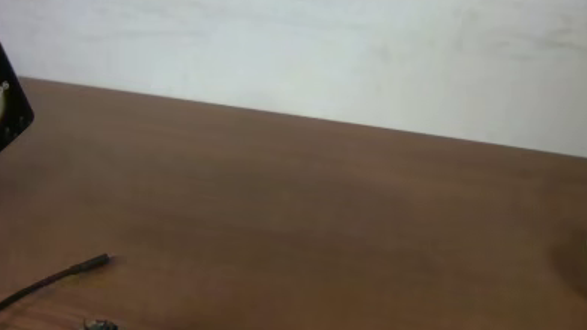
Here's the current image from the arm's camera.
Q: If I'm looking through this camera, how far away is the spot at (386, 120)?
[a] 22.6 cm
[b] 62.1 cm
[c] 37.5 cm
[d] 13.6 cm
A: b
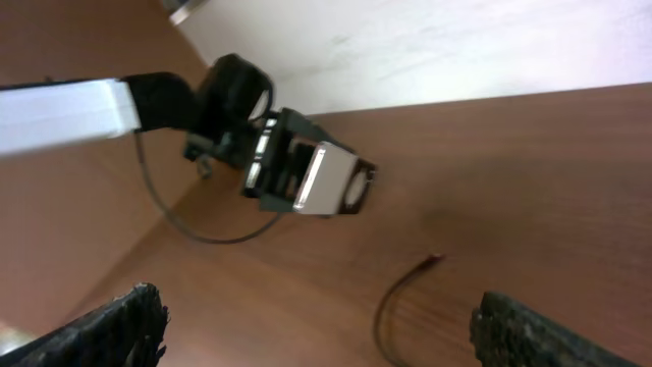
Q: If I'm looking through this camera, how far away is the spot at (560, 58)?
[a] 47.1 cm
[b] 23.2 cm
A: a
